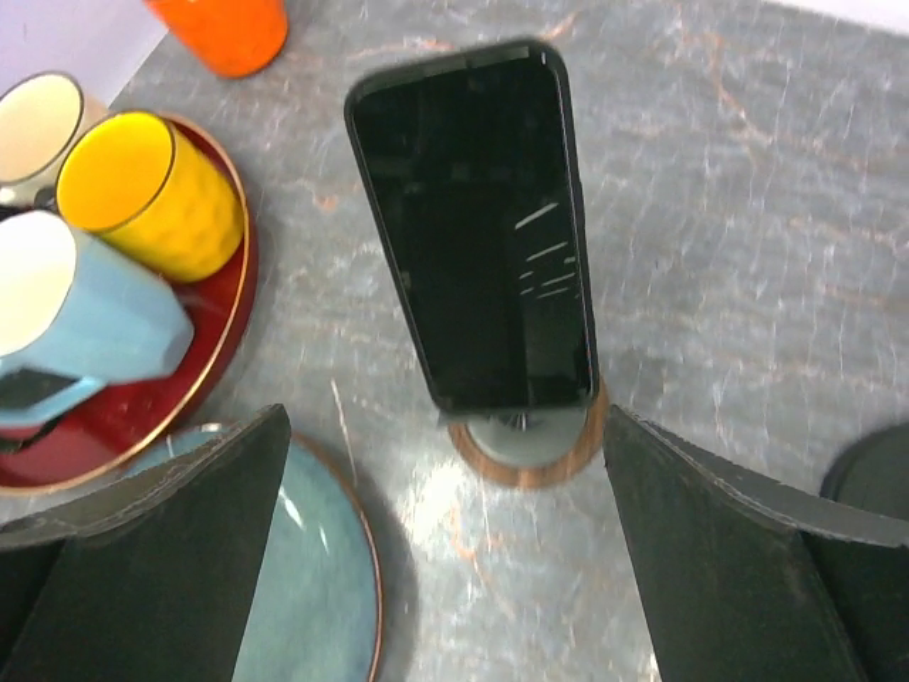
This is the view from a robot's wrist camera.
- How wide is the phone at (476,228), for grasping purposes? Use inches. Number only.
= 2.9
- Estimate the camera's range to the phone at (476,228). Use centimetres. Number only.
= 20.3
